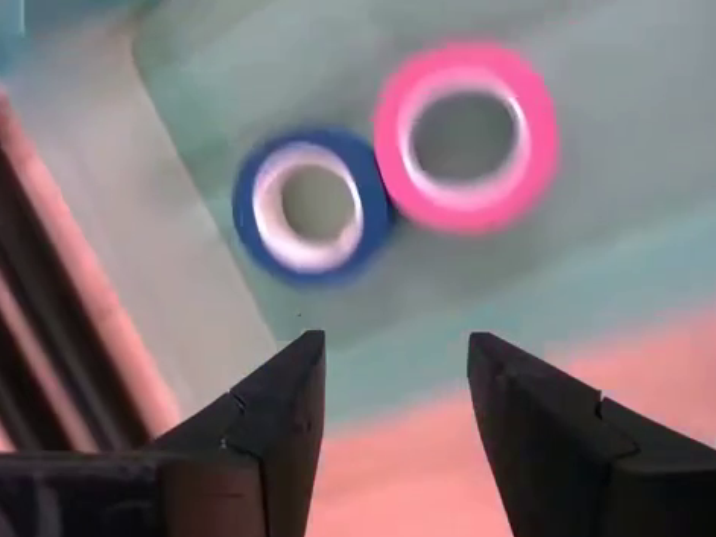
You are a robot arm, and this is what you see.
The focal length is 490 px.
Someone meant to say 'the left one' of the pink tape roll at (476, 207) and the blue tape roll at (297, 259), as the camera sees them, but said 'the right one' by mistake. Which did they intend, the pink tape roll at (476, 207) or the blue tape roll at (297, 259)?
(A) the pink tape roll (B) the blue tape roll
(B)
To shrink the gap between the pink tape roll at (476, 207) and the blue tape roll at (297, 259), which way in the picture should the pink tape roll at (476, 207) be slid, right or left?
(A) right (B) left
(B)
